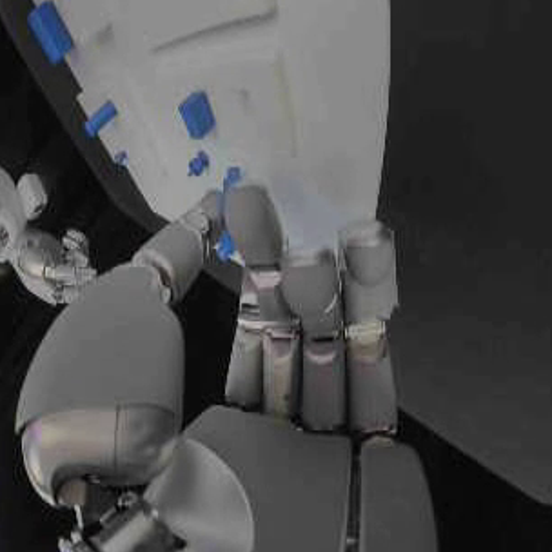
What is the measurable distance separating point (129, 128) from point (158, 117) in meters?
0.053

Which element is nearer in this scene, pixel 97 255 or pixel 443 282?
pixel 443 282

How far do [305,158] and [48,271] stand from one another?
342 millimetres

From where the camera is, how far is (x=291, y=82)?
4.58 inches

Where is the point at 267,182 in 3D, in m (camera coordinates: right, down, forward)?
(-0.005, -0.055, 0.180)

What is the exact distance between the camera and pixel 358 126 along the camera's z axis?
0.380ft

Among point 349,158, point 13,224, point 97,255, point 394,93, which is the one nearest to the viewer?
point 394,93

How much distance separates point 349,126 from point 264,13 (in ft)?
0.197

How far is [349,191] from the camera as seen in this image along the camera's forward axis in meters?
0.148

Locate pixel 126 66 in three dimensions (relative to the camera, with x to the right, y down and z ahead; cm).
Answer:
(-12.7, -15.5, 16.4)

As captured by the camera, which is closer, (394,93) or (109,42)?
(394,93)

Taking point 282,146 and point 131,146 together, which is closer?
point 282,146

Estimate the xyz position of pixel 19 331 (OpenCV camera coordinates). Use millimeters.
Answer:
(-1415, 274, 878)

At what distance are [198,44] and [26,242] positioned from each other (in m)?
0.352

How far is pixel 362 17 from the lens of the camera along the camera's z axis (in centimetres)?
7.9

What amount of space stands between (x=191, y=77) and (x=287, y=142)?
7.3cm

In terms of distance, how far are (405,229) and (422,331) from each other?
0.089 metres

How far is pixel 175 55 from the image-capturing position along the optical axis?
135mm

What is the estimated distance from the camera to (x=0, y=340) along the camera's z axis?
817 mm

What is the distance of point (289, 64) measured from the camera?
0.359ft

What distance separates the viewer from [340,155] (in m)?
0.134

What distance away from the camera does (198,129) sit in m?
0.143

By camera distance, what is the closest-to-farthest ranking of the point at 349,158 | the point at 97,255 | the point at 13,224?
1. the point at 349,158
2. the point at 13,224
3. the point at 97,255
